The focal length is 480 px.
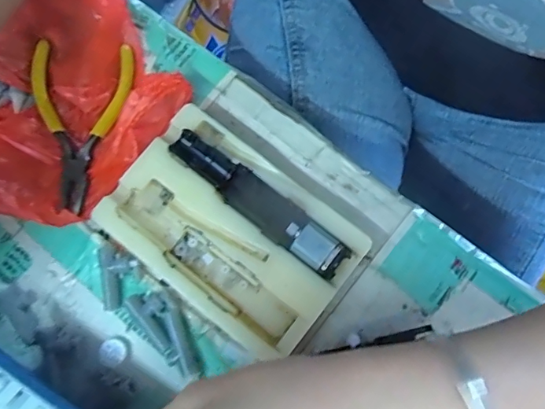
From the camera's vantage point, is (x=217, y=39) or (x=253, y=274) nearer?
(x=253, y=274)

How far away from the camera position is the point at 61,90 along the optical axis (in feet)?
0.98

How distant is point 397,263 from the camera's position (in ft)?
0.91

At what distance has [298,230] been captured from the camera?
26.4cm

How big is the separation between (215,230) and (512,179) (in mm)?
252

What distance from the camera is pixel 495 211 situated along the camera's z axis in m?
0.39

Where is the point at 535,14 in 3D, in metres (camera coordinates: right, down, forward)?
(0.120, -0.086, 0.215)

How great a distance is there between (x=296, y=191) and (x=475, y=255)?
0.11 metres

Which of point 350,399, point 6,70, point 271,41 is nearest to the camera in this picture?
point 350,399

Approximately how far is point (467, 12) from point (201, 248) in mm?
191

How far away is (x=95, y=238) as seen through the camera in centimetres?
29.2

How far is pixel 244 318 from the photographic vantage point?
0.27 meters

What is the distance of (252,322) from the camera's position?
266mm

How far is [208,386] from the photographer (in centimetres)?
18.4

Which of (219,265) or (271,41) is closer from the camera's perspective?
(219,265)

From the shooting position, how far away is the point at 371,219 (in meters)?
0.29

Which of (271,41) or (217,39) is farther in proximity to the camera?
(217,39)

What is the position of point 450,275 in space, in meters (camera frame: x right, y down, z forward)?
(0.103, 0.041, 0.275)

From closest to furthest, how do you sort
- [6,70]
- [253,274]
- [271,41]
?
1. [253,274]
2. [6,70]
3. [271,41]

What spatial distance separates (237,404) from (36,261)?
0.610ft

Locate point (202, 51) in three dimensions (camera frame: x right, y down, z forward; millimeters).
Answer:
(-47, -102, 319)

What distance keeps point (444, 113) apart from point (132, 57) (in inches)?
9.67

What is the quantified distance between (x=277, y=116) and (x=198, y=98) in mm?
52
